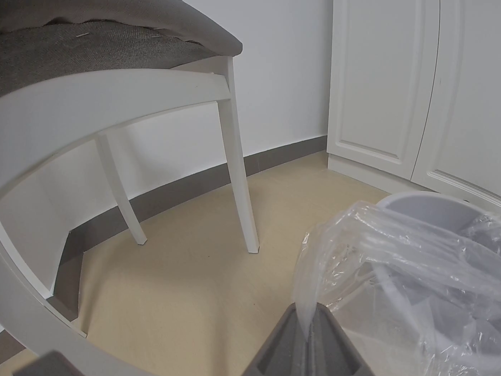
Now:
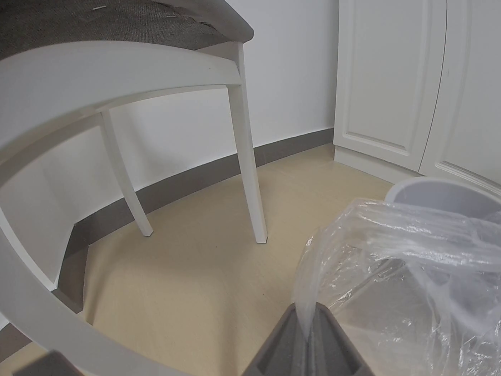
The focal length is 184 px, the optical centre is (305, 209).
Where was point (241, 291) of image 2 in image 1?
[233, 300]
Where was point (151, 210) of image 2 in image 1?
[145, 218]
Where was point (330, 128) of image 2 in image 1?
[323, 136]
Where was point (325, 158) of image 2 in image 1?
[318, 166]
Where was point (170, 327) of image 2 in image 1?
[163, 336]
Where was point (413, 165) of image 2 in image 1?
[405, 173]
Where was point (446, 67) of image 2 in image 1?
[439, 75]
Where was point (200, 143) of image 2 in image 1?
[194, 152]
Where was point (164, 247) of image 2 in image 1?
[158, 255]
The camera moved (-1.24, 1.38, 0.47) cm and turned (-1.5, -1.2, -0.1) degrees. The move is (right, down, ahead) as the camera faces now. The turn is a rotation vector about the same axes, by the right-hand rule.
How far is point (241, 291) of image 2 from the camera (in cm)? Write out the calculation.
Match in image 1: (233, 300)
Lens distortion: too large to triangulate
Depth by eye ≈ 34.4 cm
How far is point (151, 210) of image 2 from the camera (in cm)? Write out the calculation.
Match in image 1: (145, 218)
Lens distortion: too large to triangulate
Depth by eye ≈ 54.0 cm
